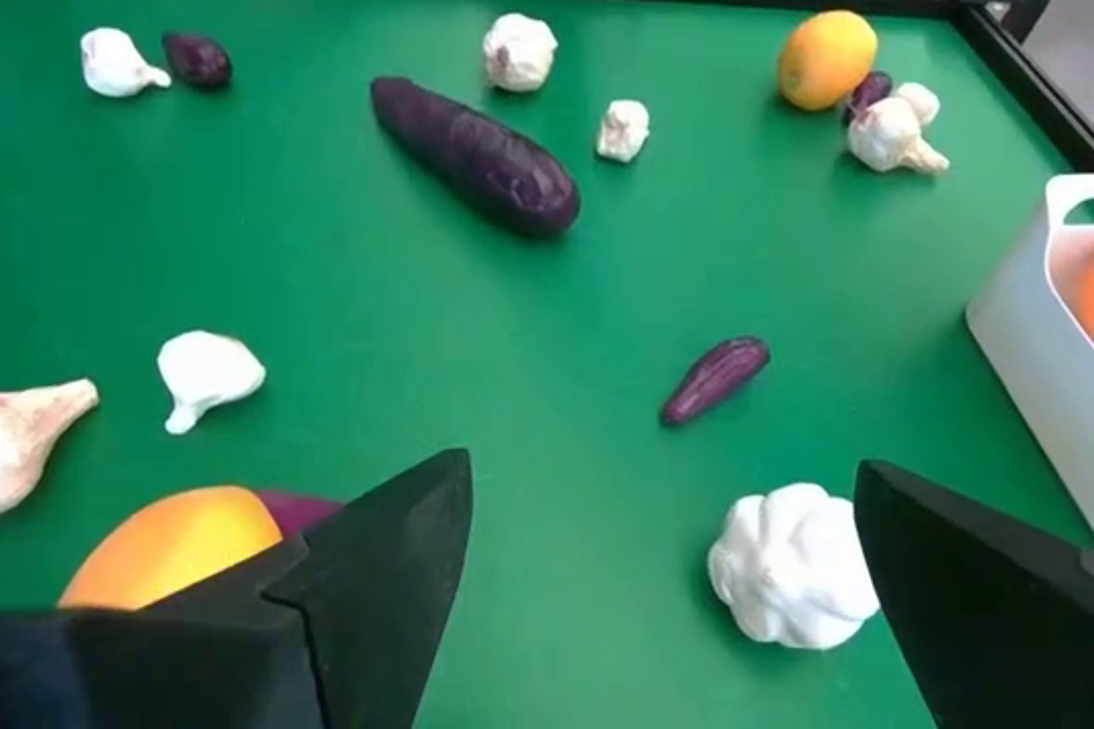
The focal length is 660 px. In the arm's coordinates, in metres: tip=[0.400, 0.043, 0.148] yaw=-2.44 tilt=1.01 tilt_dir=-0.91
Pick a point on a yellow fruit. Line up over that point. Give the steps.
Yellow fruit: at (831, 51)
Where the gripper would land: (607, 681)
Error right in the picture ≈ 0.139 m
Error up in the picture ≈ 0.370 m
Picture right, in the arm's axes = (cos(yaw), sin(yaw)) = (cos(-2.44), sin(-2.44)) = (-0.764, -0.645)
Picture up, in the arm's axes = (-sin(yaw), cos(yaw)) = (0.645, -0.764)
Move = error right × picture right + error up × picture up = 0.139 × (-0.764, -0.645) + 0.370 × (0.645, -0.764) = (0.132, -0.372) m
New position = tip + move = (0.400, 0.043) + (0.132, -0.372) = (0.532, -0.329) m
Length of the move = √(0.132² + (-0.372)²) = 0.395 m
Lined up before the move (within 0.02 m)? 0.395 ≥ 0.02, so no
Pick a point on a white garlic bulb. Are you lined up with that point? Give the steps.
White garlic bulb: at (122, 76)
Where the gripper would land: (607, 681)
Error right in the picture ≈ -0.271 m
Error up in the picture ≈ 0.288 m
Picture right, in the arm's axes = (cos(yaw), sin(yaw)) = (cos(-2.44), sin(-2.44)) = (-0.764, -0.645)
Picture up, in the arm's axes = (-sin(yaw), cos(yaw)) = (0.645, -0.764)
Move = error right × picture right + error up × picture up = -0.271 × (-0.764, -0.645) + 0.288 × (0.645, -0.764) = (0.393, -0.045) m
New position = tip + move = (0.400, 0.043) + (0.393, -0.045) = (0.793, -0.002) m
Length of the move = √(0.393² + (-0.045)²) = 0.396 m
Lined up (within 0.02 m)? 0.396 ≥ 0.02, so no
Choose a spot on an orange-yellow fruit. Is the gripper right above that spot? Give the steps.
Orange-yellow fruit: at (208, 526)
Where the gripper would land: (607, 681)
Error right in the picture ≈ -0.124 m
Error up in the picture ≈ 0.028 m
Picture right, in the arm's axes = (cos(yaw), sin(yaw)) = (cos(-2.44), sin(-2.44)) = (-0.764, -0.645)
Picture up, in the arm's axes = (-sin(yaw), cos(yaw)) = (0.645, -0.764)
Move = error right × picture right + error up × picture up = -0.124 × (-0.764, -0.645) + 0.028 × (0.645, -0.764) = (0.113, 0.059) m
New position = tip + move = (0.400, 0.043) + (0.113, 0.059) = (0.513, 0.102) m
Length of the move = √(0.113² + 0.059²) = 0.127 m
Lined up (within 0.02 m)? 0.127 ≥ 0.02, so no
